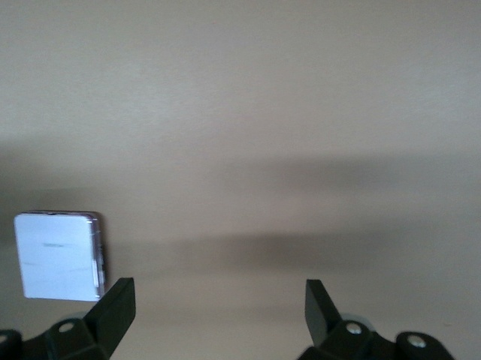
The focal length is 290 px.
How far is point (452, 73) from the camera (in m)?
0.245
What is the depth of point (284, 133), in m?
0.259
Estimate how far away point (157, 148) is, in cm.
26.6
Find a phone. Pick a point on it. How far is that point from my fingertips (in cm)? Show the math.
Where the fingertips would meet: at (223, 286), depth: about 16.4 cm
Phone: at (58, 245), depth: about 26.5 cm
Ahead = object depth - fingertip depth = 26.5 - 16.4 = 10.1 cm
Right of the fingertips: about -15.8 cm
Down from the fingertips: about 0.0 cm
Straight-line distance = sqrt(ahead^2 + right^2 + down^2) = sqrt(10.1^2 + (-15.8)^2 + 0.0^2) = 18.8 cm
